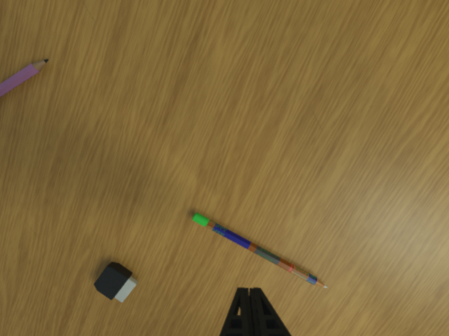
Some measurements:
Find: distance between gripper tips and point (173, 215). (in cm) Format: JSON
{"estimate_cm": 10.0}
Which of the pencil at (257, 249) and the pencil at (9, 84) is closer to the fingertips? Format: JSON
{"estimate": "pencil at (257, 249)"}
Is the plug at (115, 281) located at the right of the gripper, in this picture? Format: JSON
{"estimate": false}
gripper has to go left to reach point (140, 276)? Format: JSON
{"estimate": true}
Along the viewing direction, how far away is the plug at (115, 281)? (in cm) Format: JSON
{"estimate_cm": 20.7}
